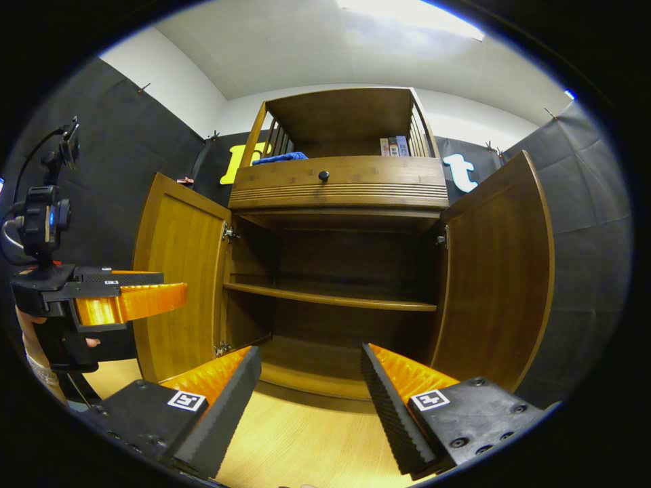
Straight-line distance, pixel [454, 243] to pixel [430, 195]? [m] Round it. about 0.15m
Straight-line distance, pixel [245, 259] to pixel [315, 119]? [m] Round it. about 0.75m
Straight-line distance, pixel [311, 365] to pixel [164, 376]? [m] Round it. about 0.44m
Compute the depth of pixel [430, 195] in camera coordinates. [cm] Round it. about 43cm
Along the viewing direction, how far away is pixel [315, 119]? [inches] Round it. about 33in
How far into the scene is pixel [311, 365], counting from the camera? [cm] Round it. about 58cm
